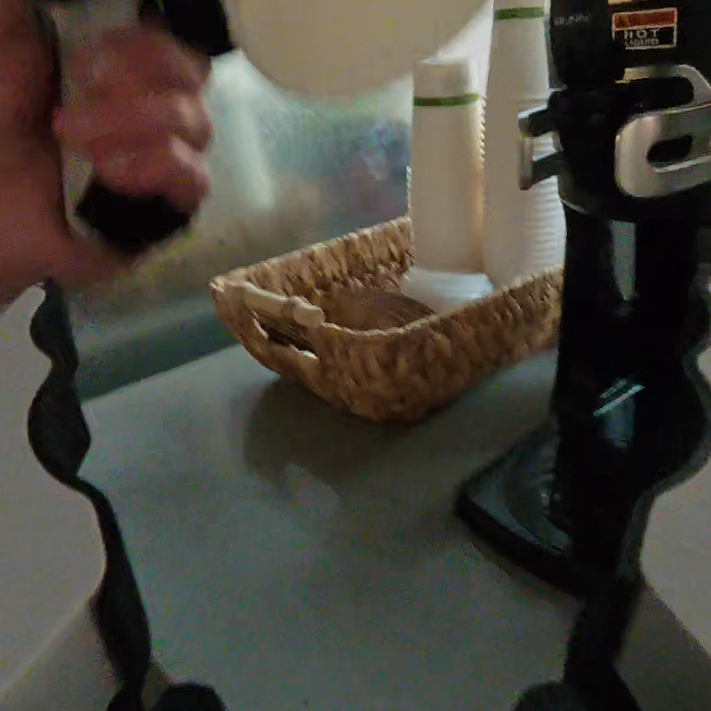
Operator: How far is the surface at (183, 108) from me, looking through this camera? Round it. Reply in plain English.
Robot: 0.24 m from the camera.
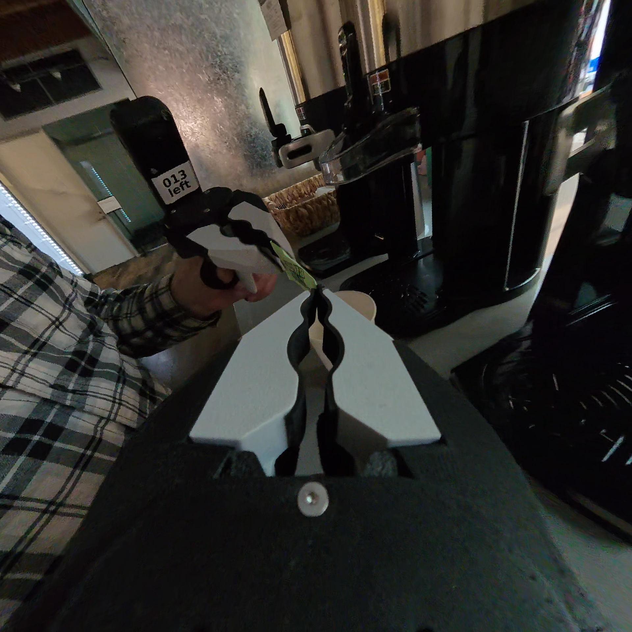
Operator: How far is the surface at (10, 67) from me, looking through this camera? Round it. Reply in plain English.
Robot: 3.85 m from the camera.
